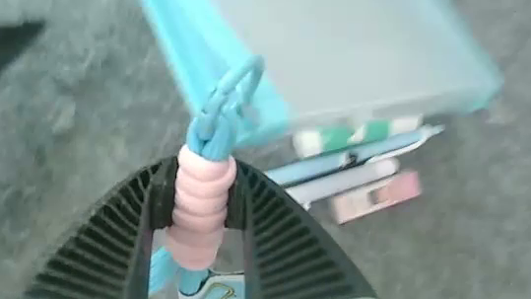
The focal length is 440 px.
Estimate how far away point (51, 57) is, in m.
0.280
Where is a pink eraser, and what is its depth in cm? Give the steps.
Pixel: (372, 197)
Endpoints: (333, 211), (418, 181)
Size in the image = sqrt((418 - 333)^2 + (211 - 181)^2) = 90 px
Physical size: about 6.4 cm
Distance = focal length * physical size / size in the image = 440 * 6.4 / 90 = 31.3 cm
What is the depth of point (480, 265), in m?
0.315
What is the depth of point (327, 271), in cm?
9.0
